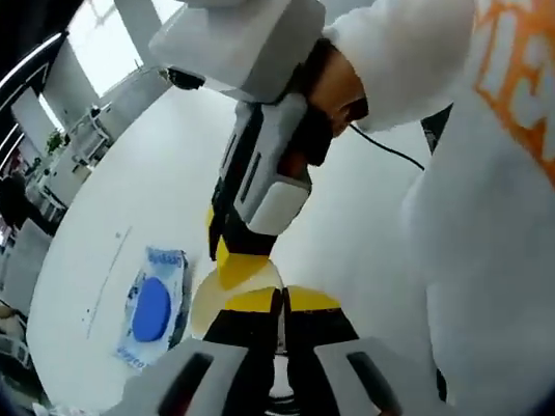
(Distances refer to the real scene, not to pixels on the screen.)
What's the straight distance from the spot at (247, 86) over to the spot at (132, 191)? Reply in plain English.
Answer:
distance from the spot at (247, 86) to the spot at (132, 191) is roughly 54.7 cm
Report the depth value at the spot at (132, 67). Reply in plain English.
Answer:
In camera coordinates, the spot at (132, 67) has a depth of 223.7 cm.
The spot at (136, 236) is how far from the camera? Reply in plain English.
Answer:
The distance between the camera and the spot at (136, 236) comes out to 37.9 cm.
How far is the spot at (215, 208) from where the picture was taken? Reply in plain English.
Answer:
From where the picture was taken, the spot at (215, 208) is about 15.7 cm away.
Between the spot at (340, 83) and the spot at (132, 191), how much farther out is the latter? Reply in plain English.
Answer:
Measured from the camera, the spot at (132, 191) sits behind the spot at (340, 83) by 39.3 cm.
Looking at this photo, what's the depth of the spot at (330, 61)? Reply in plain English.
Answer:
The camera depth at the spot at (330, 61) is 8.8 cm.
So how far away from us is the spot at (247, 86) in this picture? Reply in plain English.
Answer:
The distance from the camera to the spot at (247, 86) is 7.7 cm.
